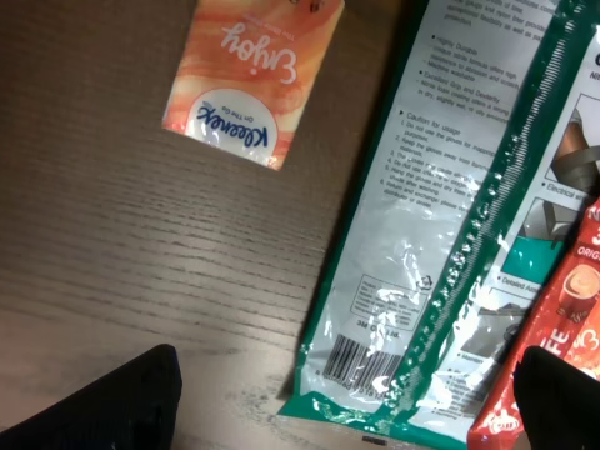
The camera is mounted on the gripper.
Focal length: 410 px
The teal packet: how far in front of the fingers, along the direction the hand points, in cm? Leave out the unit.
10.3
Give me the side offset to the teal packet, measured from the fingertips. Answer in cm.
right: 6.0
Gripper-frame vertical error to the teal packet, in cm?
up: 0.4
